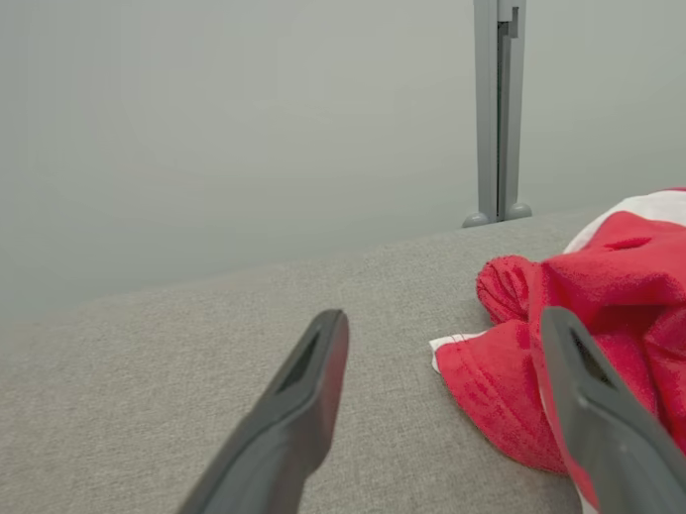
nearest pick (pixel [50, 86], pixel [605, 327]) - pixel [605, 327]
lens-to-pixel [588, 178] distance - 69.1 centimetres
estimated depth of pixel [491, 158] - 66.5 centimetres
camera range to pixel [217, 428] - 24.4 centimetres
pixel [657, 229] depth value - 15.3 centimetres
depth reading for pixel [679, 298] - 10.8 centimetres
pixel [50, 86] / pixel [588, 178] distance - 67.8 centimetres
